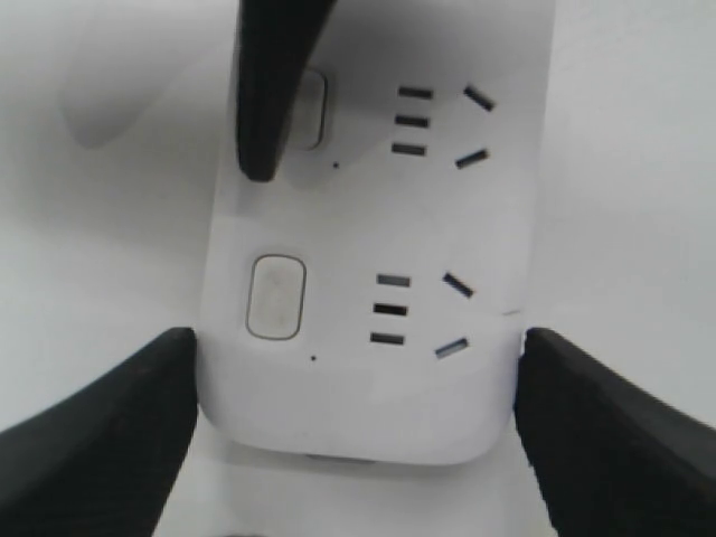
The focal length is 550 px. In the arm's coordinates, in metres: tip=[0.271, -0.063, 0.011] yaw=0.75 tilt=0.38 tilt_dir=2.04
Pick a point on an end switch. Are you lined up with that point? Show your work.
End switch: pixel (276, 297)
Spot straight below the gripper: (363, 390)
Error right in the image ~ -0.019 m
Error up in the image ~ 0.021 m
Image right, in the arm's axes = (cos(yaw), sin(yaw)) = (cos(0.75), sin(0.75)) = (0.732, 0.682)
Image up, in the arm's axes = (-sin(yaw), cos(yaw)) = (-0.682, 0.732)
Move = error right * image right + error up * image up = -0.019 * (0.732, 0.682) + 0.021 * (-0.682, 0.732) = (-0.028, 0.002) m
Target = tip + move = (0.271, -0.063) + (-0.028, 0.002) = (0.243, -0.061) m
Length of the move = sqrt((-0.028)**2 + 0.002**2) = 0.028 m
Lined up (within 0.02 m)? 0.028 >= 0.02, so no
